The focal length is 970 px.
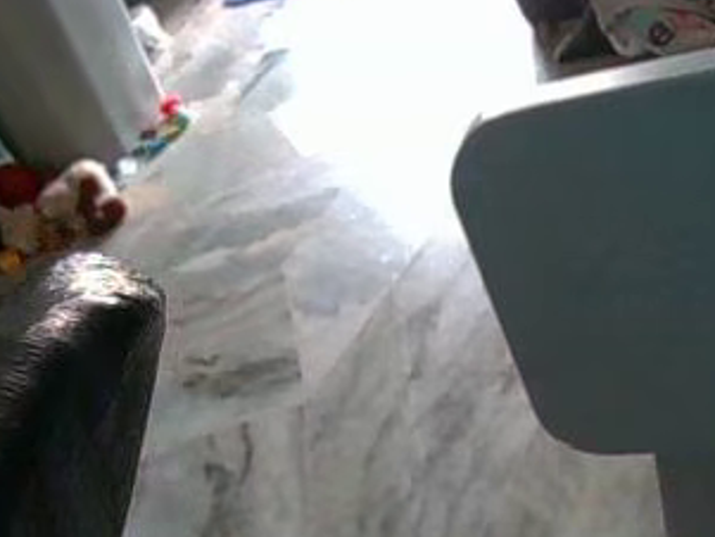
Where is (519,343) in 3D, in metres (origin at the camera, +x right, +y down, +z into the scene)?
(0.076, 0.035, 0.451)

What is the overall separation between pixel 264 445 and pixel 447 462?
0.803ft

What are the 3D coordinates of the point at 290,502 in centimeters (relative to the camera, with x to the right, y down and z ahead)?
(-7.5, 26.9, 112.7)

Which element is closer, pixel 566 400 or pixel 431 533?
pixel 566 400

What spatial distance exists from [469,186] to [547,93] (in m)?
0.05

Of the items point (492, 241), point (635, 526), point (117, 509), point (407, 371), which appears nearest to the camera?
point (117, 509)

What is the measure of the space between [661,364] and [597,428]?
4.9cm

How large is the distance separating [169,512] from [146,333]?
113.7cm

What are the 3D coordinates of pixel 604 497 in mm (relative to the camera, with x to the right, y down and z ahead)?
(255, 236, 991)

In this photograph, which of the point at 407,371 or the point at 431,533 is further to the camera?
the point at 407,371

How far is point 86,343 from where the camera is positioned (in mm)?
81

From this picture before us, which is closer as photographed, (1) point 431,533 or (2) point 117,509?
(2) point 117,509

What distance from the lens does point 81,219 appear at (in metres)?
1.75

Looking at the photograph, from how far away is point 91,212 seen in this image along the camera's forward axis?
1754 mm

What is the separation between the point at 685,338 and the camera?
424 millimetres

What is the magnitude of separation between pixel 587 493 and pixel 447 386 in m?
0.24

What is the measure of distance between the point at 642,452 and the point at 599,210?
0.424 ft

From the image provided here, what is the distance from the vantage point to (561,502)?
1004 millimetres

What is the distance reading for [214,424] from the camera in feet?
4.16

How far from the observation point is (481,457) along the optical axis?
3.551 ft

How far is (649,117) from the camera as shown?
15.18 inches

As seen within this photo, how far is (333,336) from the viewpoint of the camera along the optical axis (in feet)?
4.34

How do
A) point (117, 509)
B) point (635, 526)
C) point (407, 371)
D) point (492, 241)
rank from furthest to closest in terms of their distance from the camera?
point (407, 371)
point (635, 526)
point (492, 241)
point (117, 509)
